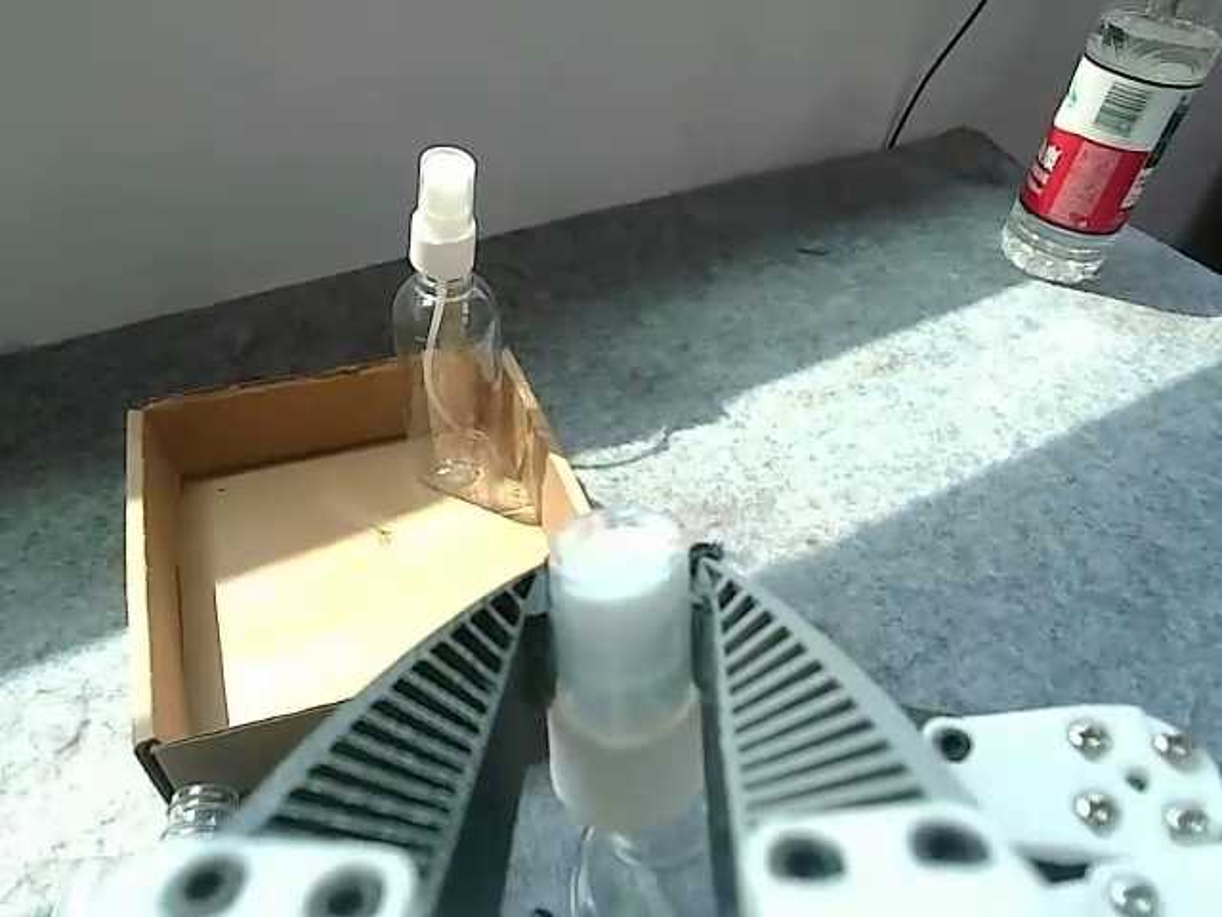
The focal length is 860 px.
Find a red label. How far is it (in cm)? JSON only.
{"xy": [1085, 182], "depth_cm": 50.7}
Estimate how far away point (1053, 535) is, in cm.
38.7
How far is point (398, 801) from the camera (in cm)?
8.6
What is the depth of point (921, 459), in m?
0.42
